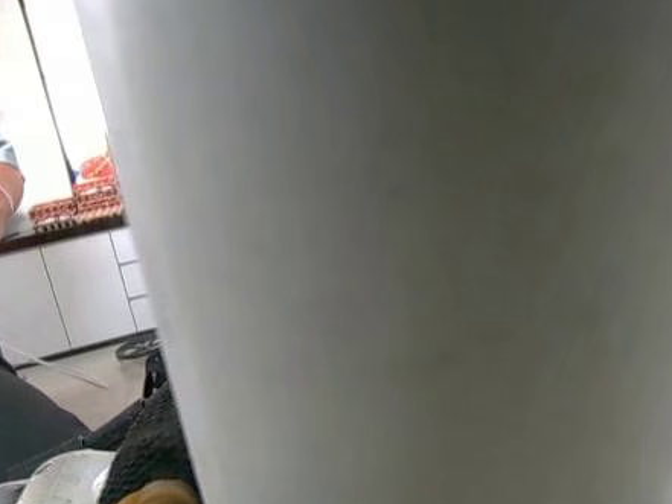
The estimated depth of pixel <46, 469> from the camera is 232 millimetres.
Looking through the camera, pixel <480, 34> is about 42 millimetres away.
Of pixel <637, 456> and pixel <142, 439>, the one in front from the camera's view is pixel <637, 456>.
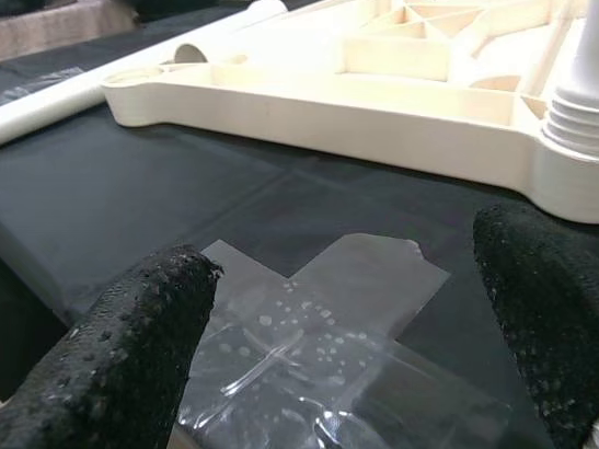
The estimated depth of pixel <563, 88> from the camera is 194 millimetres.
Looking through the camera, pixel <484, 269> is about 95 millimetres away.
Of pixel <372, 325> and pixel <204, 298>, the one in front from the camera's view is pixel <204, 298>.
